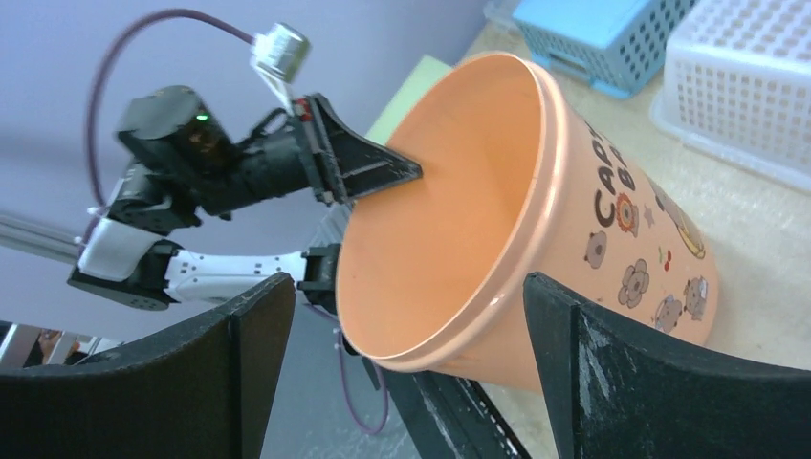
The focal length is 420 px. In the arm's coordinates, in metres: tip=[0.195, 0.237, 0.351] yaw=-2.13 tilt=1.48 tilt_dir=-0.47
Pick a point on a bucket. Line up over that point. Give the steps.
Bucket: pixel (531, 200)
Going straight down, the gripper lands at: (681, 398)
Gap right in the picture ~ 0.025 m (as if seen from straight overhead; perspective puts the point's pixel left of the landing spot)
Gap up in the picture ~ 0.053 m
Picture right, in the arm's axes = (cos(yaw), sin(yaw)) = (cos(-2.13), sin(-2.13)) = (-0.531, -0.848)
Picture up, in the arm's axes = (-sin(yaw), cos(yaw)) = (0.848, -0.531)
Move = gap right * picture right + gap up * picture up = 0.025 * (-0.531, -0.848) + 0.053 * (0.848, -0.531) = (0.032, -0.049) m
New position = tip + move = (0.195, 0.237) + (0.032, -0.049) = (0.227, 0.188) m
Length of the move = sqrt(0.032**2 + (-0.049)**2) = 0.059 m
Lined up already (within 0.02 m)? 0.059 >= 0.02, so no
